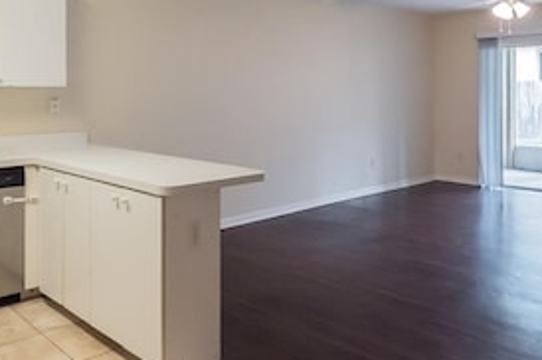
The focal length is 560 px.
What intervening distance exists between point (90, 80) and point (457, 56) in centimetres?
521

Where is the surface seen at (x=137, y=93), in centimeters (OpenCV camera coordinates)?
(-110, -73, 458)

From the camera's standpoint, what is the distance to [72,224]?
3184 millimetres

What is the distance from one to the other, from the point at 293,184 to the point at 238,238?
1.17m

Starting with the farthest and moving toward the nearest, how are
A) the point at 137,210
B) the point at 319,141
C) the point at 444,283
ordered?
the point at 319,141 → the point at 444,283 → the point at 137,210

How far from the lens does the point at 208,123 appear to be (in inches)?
201

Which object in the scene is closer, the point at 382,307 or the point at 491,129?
the point at 382,307

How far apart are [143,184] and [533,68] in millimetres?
6447

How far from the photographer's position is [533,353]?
115 inches

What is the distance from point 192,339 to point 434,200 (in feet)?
14.9

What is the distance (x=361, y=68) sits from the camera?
6648 mm

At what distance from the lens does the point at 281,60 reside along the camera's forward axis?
5.67 metres

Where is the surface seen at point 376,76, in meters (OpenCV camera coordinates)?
(1.35, -1.34, 6.89)

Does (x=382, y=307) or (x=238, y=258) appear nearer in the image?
(x=382, y=307)

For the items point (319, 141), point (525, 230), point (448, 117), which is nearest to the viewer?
point (525, 230)

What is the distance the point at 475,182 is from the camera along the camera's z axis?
7.58 m

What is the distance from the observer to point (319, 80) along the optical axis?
6137mm

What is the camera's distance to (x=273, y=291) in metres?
3.82

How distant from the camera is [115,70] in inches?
173

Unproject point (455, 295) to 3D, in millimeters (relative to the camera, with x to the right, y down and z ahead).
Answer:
(1195, 717, 3689)

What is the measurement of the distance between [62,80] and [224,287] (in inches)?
70.9

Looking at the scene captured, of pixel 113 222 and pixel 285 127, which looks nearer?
pixel 113 222

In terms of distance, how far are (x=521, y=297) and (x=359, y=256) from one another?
4.22 ft
